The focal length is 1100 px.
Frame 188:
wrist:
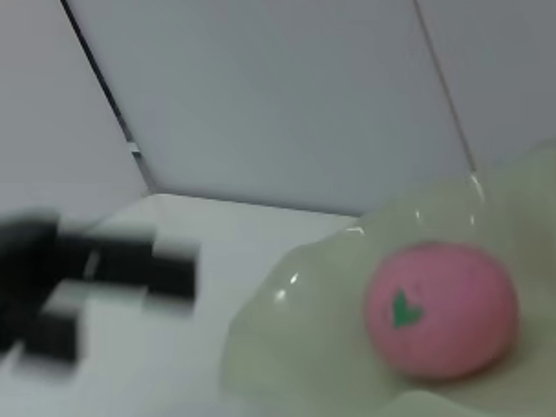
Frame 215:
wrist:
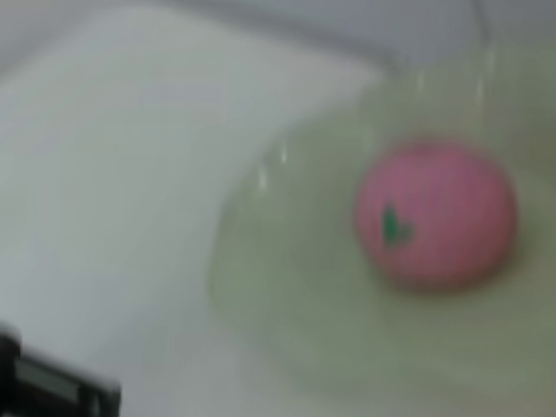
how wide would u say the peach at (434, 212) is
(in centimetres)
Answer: Approx. 6.7 cm
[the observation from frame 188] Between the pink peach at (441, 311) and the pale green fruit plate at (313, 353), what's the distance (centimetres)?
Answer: Approx. 7.4 cm
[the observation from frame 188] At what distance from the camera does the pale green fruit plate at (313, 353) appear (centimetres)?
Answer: Approx. 53.5 cm
